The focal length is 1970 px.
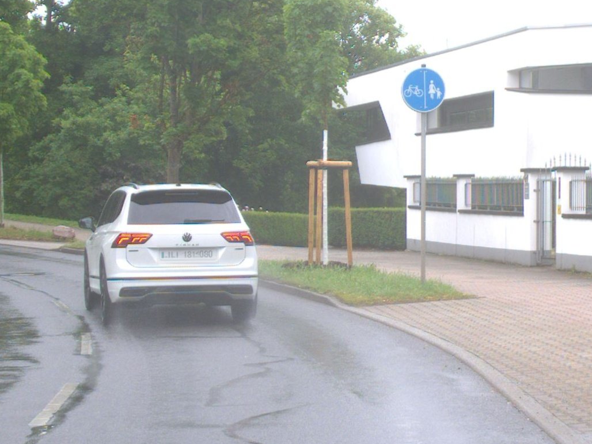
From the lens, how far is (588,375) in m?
15.4

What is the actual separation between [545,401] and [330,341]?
5.66 metres

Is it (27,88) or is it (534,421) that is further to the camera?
(27,88)

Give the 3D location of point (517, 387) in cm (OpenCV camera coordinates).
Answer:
(169, 125, 1502)

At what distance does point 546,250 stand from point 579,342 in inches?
705

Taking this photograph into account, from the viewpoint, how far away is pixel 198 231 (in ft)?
72.3

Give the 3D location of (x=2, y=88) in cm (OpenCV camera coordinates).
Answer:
(-843, -380, 5673)

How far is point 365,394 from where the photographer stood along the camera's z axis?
14.6 meters

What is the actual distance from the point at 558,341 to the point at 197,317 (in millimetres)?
5689

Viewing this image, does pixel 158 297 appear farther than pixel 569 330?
Yes

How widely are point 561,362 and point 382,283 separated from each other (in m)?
9.45

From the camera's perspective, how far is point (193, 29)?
4044 centimetres

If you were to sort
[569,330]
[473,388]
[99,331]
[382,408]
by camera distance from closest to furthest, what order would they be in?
1. [382,408]
2. [473,388]
3. [569,330]
4. [99,331]

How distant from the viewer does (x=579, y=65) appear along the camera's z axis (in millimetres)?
59034

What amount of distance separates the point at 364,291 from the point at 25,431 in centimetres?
1308

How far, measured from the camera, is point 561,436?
12.2 metres

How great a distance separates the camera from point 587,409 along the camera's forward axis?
43.9 ft

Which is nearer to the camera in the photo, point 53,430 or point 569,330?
point 53,430

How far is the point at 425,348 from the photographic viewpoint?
18.6 metres

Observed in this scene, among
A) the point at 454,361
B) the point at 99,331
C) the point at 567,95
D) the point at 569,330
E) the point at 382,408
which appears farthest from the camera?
the point at 567,95

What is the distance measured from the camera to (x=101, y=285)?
72.0 feet

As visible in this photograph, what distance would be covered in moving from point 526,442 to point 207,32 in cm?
2931

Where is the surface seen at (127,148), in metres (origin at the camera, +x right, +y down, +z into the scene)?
(-6.68, -2.89, 78.35)
